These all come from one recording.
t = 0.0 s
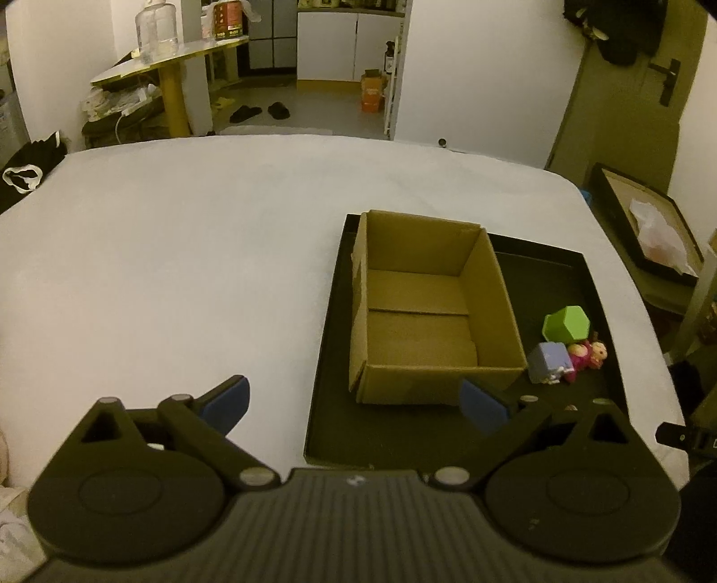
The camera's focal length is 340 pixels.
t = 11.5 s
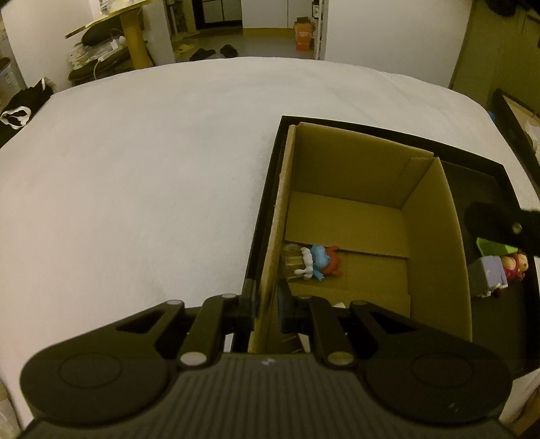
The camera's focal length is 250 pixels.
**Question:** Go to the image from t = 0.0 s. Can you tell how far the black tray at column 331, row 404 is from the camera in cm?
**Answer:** 33 centimeters

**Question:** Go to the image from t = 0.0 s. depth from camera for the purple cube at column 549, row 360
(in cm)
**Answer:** 34 centimeters

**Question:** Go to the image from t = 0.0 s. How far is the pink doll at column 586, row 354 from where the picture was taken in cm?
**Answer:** 36 centimeters

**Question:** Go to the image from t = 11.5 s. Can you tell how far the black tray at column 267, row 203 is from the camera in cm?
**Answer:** 28 centimeters

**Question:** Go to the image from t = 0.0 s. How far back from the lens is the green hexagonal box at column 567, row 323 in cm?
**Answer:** 36 centimeters

